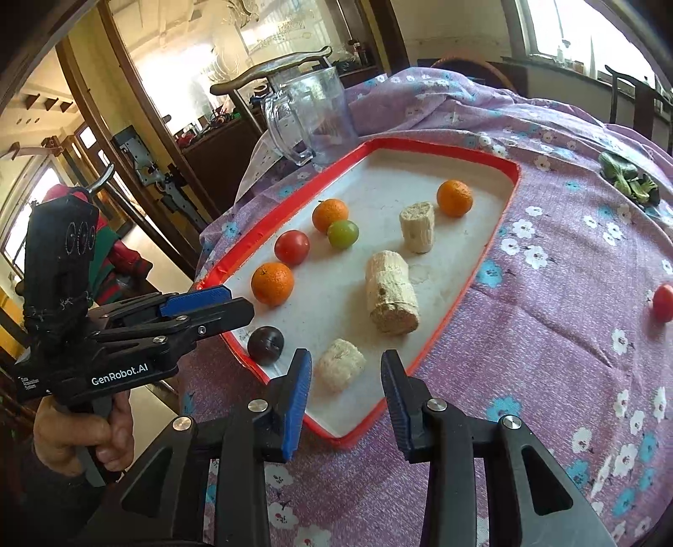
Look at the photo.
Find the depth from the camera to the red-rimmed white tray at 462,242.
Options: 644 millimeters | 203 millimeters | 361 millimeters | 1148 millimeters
203 millimeters
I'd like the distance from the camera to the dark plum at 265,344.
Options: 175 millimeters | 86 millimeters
175 millimeters
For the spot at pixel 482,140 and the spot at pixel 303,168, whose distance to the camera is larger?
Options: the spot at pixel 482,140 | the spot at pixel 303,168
the spot at pixel 303,168
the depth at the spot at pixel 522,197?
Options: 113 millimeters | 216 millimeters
216 millimeters
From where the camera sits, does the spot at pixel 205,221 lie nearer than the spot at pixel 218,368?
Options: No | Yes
No
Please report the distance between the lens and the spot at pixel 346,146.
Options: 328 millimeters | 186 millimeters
328 millimeters
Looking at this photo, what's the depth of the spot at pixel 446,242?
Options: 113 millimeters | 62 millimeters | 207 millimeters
207 millimeters
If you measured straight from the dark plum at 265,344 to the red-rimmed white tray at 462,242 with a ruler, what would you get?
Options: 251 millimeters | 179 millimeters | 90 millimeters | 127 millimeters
179 millimeters
